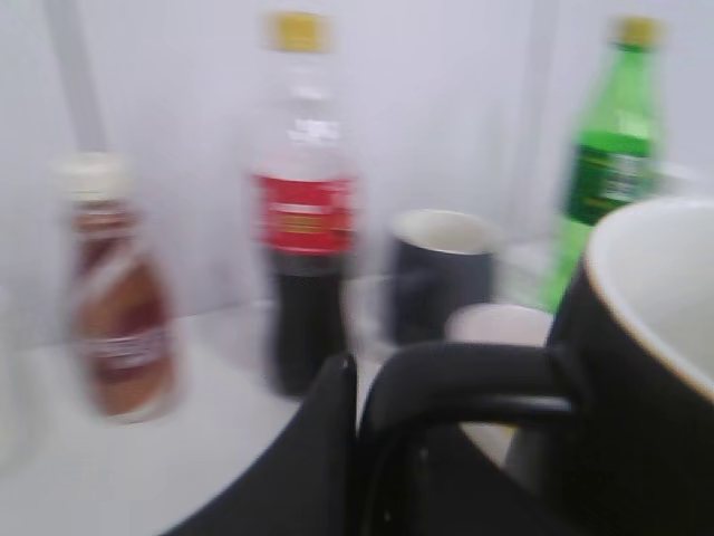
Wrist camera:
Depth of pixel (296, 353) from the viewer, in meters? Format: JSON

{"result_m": 0.339}

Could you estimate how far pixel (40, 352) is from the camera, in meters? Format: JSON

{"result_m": 0.402}

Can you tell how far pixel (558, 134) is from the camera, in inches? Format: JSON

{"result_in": 21.9}

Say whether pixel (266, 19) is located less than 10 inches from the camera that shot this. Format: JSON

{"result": false}

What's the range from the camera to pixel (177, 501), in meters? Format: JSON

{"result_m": 0.292}

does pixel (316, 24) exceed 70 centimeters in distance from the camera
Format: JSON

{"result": false}

